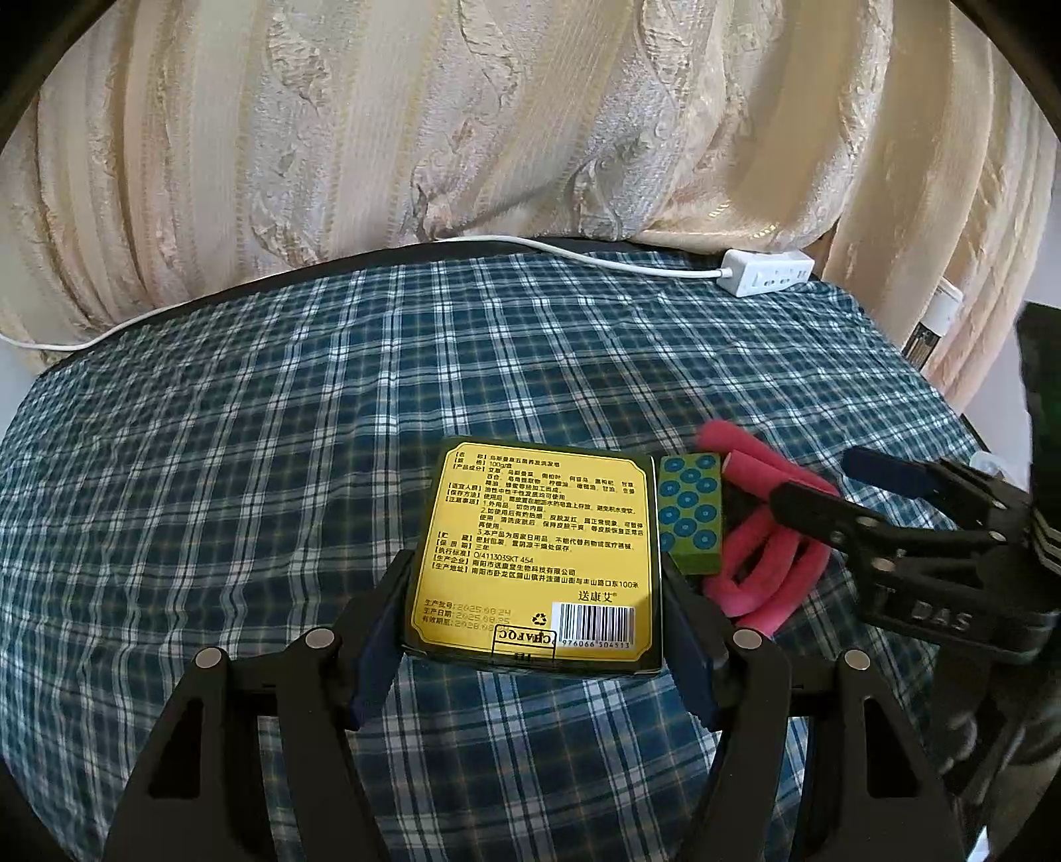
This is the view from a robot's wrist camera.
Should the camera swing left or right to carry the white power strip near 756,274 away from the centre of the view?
Left

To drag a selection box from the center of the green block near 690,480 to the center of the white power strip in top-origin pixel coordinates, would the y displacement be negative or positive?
Negative

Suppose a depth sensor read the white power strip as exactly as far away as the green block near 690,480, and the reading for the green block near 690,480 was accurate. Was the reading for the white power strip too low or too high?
Too low

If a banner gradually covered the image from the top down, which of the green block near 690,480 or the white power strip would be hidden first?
The white power strip

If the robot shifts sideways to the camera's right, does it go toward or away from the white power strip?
Toward

